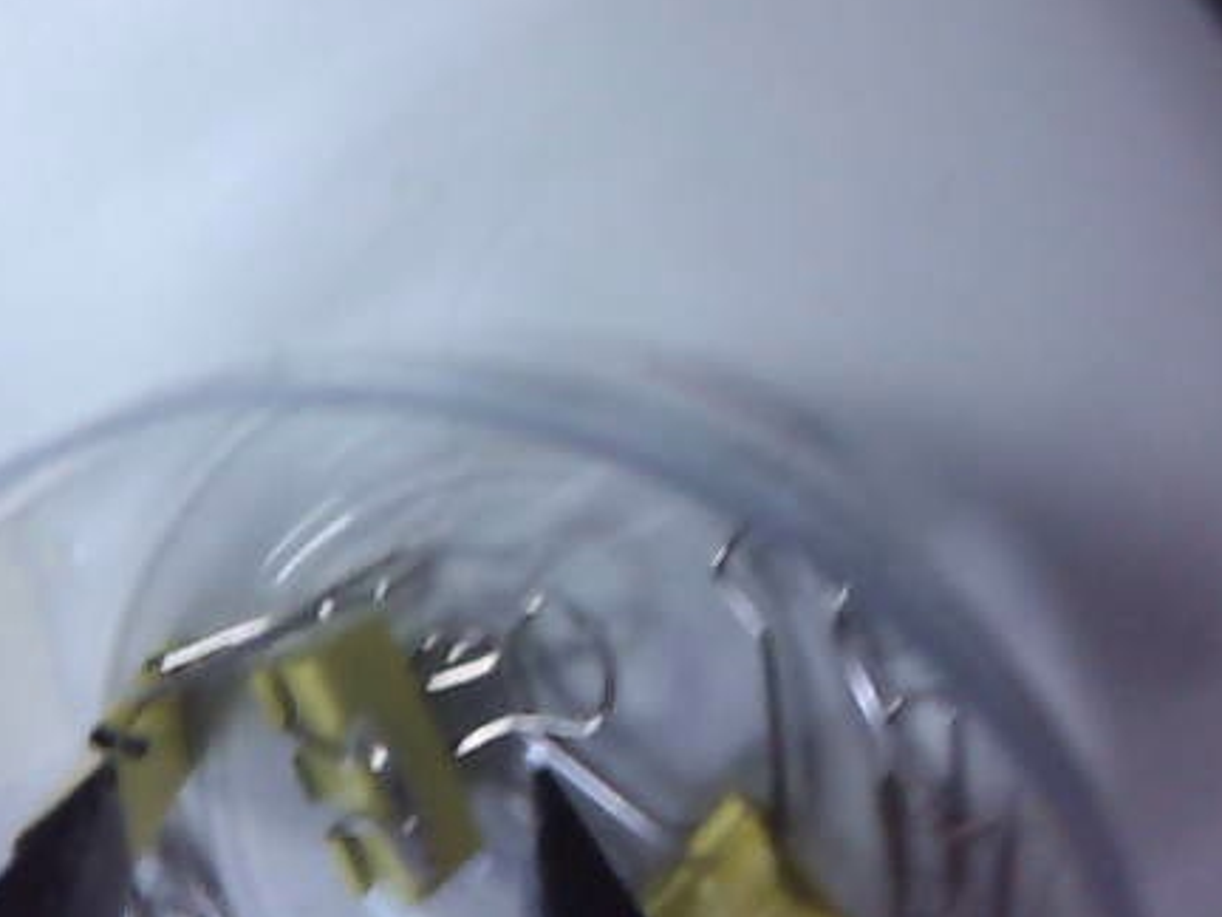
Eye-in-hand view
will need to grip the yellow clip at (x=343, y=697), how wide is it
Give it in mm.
about 15 mm

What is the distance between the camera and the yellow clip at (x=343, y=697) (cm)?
about 13.0 cm

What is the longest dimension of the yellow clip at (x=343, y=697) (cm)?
about 2.8 cm

